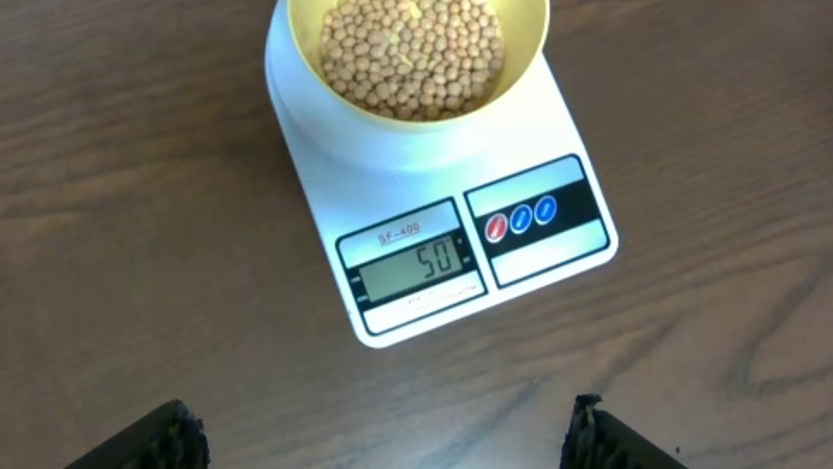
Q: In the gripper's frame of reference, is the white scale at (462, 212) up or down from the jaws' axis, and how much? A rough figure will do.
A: down by 4 cm
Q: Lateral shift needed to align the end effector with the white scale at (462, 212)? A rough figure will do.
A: right by 4 cm
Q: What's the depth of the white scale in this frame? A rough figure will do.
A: about 30 cm
